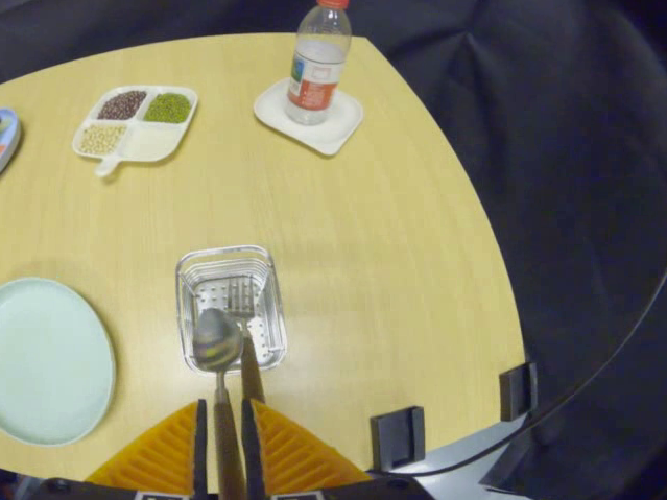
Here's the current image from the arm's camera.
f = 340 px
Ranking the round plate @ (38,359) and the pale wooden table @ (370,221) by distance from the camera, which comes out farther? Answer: The pale wooden table.
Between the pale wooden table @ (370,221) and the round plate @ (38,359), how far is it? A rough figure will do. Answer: Approximately 422 mm.
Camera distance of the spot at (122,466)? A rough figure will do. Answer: Approximately 65 mm.
